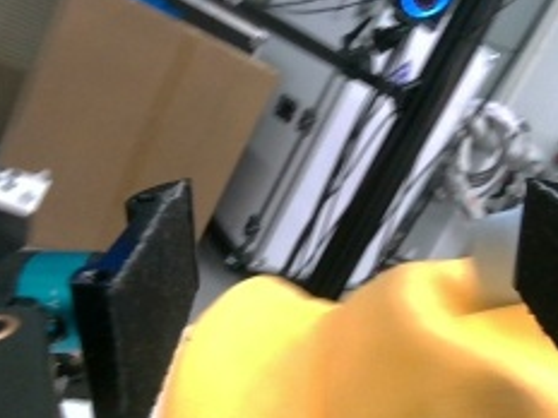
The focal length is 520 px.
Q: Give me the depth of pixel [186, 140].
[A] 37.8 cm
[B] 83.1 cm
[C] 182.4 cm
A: C
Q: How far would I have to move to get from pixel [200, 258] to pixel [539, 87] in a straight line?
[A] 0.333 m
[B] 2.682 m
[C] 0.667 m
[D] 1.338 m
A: B
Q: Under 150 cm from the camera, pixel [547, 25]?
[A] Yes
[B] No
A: B
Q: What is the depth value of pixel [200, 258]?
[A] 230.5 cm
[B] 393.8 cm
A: A
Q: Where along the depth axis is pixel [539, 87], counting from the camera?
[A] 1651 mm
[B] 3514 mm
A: B
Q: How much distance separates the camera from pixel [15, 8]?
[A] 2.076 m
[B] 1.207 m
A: A
